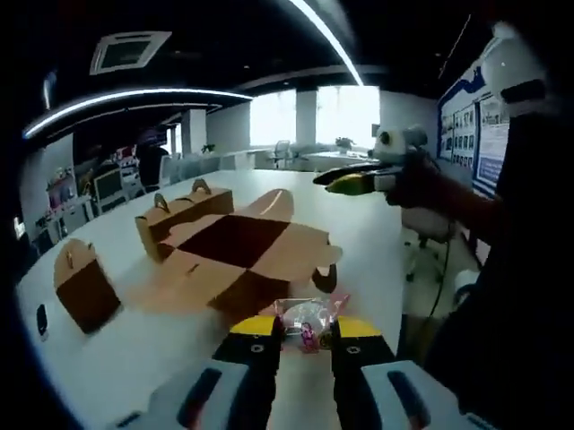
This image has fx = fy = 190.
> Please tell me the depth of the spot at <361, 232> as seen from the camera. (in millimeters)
378 millimeters.
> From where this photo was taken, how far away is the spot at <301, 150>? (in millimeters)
4615 millimeters.
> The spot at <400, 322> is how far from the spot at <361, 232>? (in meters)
0.22 meters.
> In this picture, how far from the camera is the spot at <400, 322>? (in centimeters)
18 centimeters.
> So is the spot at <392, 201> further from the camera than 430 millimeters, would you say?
No.
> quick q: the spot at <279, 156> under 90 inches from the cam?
No.
